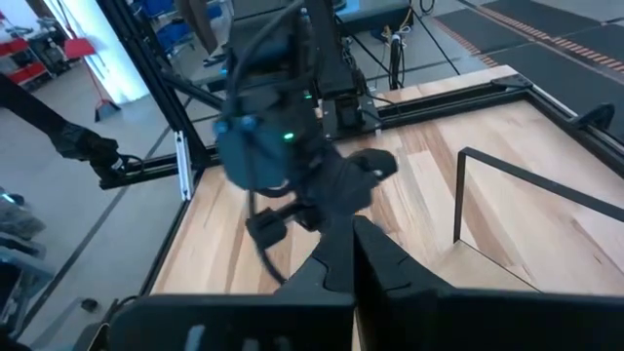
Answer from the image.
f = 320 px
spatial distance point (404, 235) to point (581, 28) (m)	4.01
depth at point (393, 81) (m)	1.56
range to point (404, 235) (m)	0.47
